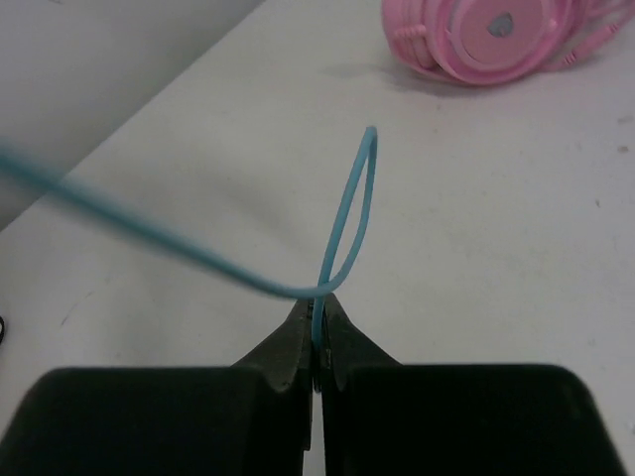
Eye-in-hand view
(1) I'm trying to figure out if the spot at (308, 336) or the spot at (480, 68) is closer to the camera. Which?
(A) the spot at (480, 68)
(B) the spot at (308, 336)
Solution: B
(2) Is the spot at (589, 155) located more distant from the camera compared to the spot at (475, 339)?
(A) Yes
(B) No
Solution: A
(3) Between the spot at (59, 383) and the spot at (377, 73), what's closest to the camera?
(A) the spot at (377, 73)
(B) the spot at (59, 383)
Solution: B
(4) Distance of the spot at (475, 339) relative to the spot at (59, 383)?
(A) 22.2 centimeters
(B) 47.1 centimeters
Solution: A
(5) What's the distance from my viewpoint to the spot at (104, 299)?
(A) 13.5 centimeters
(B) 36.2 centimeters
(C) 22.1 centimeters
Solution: B
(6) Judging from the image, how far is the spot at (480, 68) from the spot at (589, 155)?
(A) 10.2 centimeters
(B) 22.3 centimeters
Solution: A
